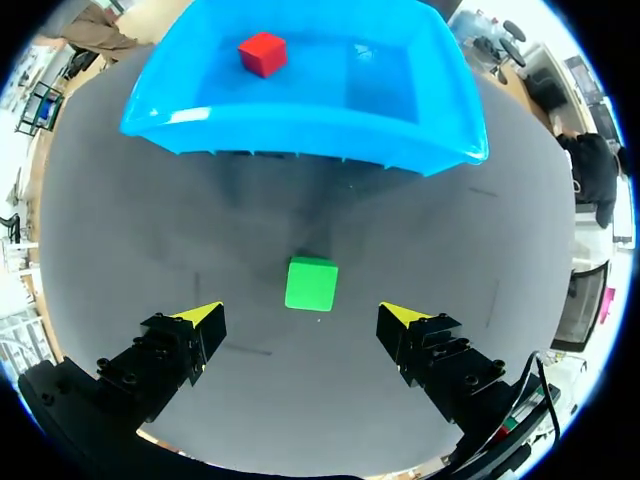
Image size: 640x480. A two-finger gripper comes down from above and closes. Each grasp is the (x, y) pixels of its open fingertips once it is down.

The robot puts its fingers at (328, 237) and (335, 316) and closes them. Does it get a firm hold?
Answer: Yes

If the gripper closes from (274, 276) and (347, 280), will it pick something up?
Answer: Yes

